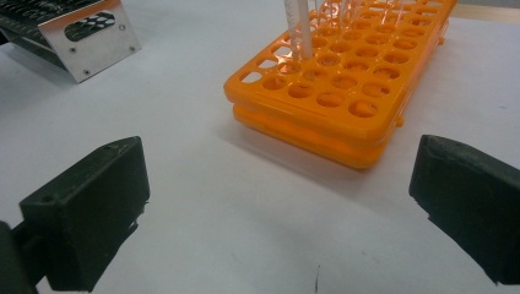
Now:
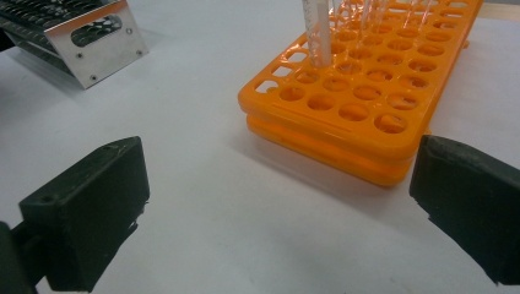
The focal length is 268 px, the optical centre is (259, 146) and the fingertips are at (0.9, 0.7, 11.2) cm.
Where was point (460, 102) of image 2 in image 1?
[434, 94]
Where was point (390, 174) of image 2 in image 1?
[364, 157]
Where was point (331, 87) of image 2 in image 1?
[311, 77]
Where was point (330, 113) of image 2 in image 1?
[308, 100]
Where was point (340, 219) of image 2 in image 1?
[318, 200]
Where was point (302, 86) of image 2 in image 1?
[284, 76]
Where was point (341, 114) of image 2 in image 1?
[318, 101]
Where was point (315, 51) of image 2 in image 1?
[298, 45]
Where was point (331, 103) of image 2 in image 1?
[310, 91]
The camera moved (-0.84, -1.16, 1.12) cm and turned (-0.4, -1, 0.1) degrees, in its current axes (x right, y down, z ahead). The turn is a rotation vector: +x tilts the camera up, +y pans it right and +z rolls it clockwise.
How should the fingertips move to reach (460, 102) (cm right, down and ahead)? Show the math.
In image 1: (434, 94)
Lens distortion: small
With the camera's turn undone = (434, 94) rotated by (0.4, 1, -0.1) degrees = (441, 91)
Parallax in x = 441 − 460 = -19 px
Pixels from centre = 441 − 259 = 182 px
Depth = (focal length × move right − pixels from centre × move ahead) ÷ parallax = (268 × (-0.84) − 182 × 1.12) ÷ (-19) = (-225.12 − 203.84) ÷ (-19) = -428.96 ÷ (-19) = 22.6 cm
Right of the camera ≈ 17.2 cm
Down from the camera ≈ -3.8 cm
From the fingertips = (right, down, depth) − fingertips = (17.2, -3.8, 22.6) − (0.9, 0.7, 11.2) = (16.3, -4.5, 11.4) cm
If I closed now, would that point be between the fingertips? no
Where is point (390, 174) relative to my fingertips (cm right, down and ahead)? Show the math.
In image 1: (364, 157)
Lens distortion: small
With the camera's turn undone = (364, 157) rotated by (0.4, 1, -0.1) degrees = (369, 155)
Parallax in x = 369 − 390 = -21 px
Pixels from centre = 369 − 259 = 110 px
Depth = (focal length × move right − pixels from centre × move ahead) ÷ parallax = (268 × (-0.84) − 110 × 1.12) ÷ (-21) = (-225.12 − 123.2) ÷ (-21) = -348.32 ÷ (-21) = 16.6 cm
Right of the camera = (x − centre x) × depth ÷ focal length = (390 − 259) × 16.6 ÷ 268 = 8.1 cm
Down from the camera = (y − centre y) × depth ÷ focal length = (174 − 146) × 16.6 ÷ 268 = 1.7 cm
From the fingertips = (right, down, depth) − fingertips = (8.1, 1.7, 16.6) − (0.9, 0.7, 11.2) = (7.2, 1.0, 5.4) cm
If I closed now, would that point be between the fingertips? no
